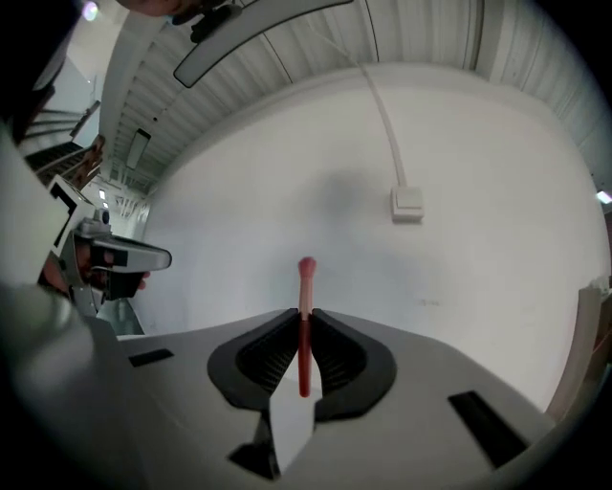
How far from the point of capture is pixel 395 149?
0.416 metres

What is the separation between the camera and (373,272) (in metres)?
0.373

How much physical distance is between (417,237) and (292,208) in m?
0.417

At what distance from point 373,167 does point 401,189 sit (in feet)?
0.467

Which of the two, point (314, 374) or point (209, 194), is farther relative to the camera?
point (209, 194)

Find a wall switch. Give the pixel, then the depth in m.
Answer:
(406, 203), 0.336 m

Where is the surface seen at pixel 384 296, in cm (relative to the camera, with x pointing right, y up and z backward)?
(21.3, -14.8, -34.7)

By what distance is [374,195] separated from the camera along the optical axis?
0.417 m

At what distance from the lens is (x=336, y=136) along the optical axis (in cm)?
52.4

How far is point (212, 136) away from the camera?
111.1 cm

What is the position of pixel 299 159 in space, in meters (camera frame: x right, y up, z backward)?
(-0.025, 0.347, -0.566)

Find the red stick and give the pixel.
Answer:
(306, 278)

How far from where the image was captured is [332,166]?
0.498 metres

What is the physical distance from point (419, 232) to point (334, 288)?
29.3cm

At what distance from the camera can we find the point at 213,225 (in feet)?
2.284

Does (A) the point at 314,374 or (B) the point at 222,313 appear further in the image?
(B) the point at 222,313

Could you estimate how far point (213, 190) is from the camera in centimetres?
78.4

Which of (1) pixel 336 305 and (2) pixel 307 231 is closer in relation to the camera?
(1) pixel 336 305

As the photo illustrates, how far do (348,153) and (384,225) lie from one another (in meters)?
0.307
